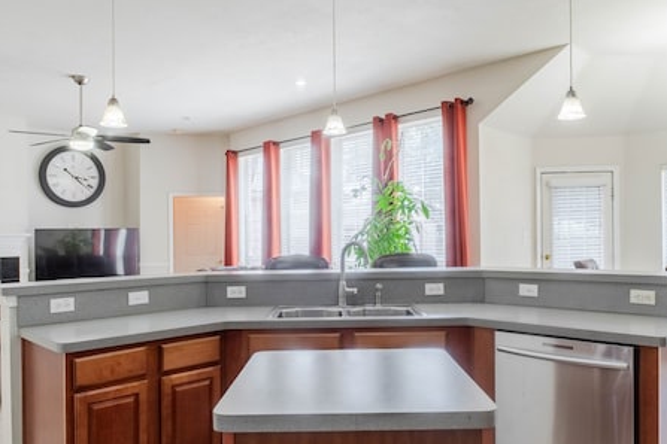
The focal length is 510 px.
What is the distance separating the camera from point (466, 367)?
268 cm

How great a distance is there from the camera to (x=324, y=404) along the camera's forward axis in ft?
4.06

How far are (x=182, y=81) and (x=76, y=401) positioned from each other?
13.5ft

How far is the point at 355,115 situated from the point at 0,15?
3.78 m

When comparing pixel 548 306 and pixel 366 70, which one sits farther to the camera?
pixel 366 70

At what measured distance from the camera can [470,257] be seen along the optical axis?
5251mm

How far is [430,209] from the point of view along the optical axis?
18.9 feet

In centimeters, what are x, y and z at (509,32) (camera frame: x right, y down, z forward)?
(147, -158, 432)

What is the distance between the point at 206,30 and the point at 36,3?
1200 millimetres

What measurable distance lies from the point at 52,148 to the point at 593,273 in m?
7.44

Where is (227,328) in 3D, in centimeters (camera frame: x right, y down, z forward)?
(-55, 56, 267)

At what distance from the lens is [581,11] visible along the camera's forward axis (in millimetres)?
3942

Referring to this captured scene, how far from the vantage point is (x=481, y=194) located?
5266 millimetres

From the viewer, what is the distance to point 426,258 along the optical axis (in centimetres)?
418

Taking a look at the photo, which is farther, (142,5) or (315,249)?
(315,249)

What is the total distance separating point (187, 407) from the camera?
2.52m

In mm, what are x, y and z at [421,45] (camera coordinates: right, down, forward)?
(784, -1576, 4616)

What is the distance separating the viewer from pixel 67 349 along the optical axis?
7.02ft

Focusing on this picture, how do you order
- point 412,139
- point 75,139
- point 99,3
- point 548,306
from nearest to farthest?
point 548,306, point 99,3, point 75,139, point 412,139

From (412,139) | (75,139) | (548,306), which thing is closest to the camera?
(548,306)

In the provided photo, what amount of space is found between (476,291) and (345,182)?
3548mm

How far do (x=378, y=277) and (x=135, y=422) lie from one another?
1.63m

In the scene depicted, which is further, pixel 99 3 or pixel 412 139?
pixel 412 139
